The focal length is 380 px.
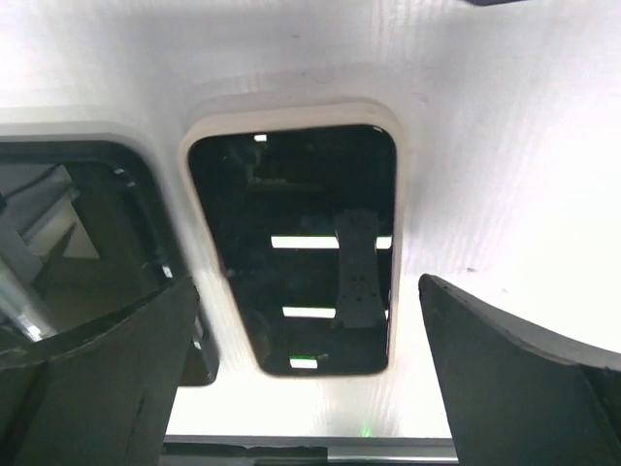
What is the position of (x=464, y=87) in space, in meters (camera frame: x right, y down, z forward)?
(0.049, -0.048, 0.120)

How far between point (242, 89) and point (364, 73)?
0.039m

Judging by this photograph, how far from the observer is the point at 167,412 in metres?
0.120

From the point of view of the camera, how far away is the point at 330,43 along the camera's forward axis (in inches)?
4.43

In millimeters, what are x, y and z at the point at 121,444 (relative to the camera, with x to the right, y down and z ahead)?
(-46, 50, 91)

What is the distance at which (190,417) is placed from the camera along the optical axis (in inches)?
10.74

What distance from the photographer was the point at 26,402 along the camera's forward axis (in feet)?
0.200

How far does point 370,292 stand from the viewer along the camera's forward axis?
0.165 meters

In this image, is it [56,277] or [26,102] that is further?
[56,277]

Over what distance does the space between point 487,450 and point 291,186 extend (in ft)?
0.314

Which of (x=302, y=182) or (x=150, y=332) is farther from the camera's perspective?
(x=302, y=182)

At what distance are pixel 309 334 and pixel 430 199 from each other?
0.288 feet

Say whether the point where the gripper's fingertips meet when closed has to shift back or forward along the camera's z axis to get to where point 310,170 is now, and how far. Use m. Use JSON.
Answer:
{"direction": "back", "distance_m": 0.021}

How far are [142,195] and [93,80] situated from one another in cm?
4.0

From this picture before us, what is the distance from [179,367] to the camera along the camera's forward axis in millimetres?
131

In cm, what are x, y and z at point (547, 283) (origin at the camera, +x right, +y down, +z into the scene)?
(11.0, 2.1, 17.5)

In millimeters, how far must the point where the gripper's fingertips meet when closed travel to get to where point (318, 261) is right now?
11

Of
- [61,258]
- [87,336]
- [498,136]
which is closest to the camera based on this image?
[87,336]

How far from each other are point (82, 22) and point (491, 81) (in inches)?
4.92

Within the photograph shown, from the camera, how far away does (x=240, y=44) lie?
0.372 ft

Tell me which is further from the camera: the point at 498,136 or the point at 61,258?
the point at 61,258

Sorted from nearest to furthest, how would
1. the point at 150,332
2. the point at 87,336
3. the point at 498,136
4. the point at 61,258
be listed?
the point at 87,336 < the point at 150,332 < the point at 498,136 < the point at 61,258

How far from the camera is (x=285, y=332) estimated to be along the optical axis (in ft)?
0.613

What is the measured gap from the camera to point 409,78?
118mm

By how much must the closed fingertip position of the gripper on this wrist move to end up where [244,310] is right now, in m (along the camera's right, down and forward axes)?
(-0.030, 0.016, 0.028)

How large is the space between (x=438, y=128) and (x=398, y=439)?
251 mm

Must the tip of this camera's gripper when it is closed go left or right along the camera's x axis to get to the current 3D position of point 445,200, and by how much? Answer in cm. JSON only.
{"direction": "right", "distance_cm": 5.4}
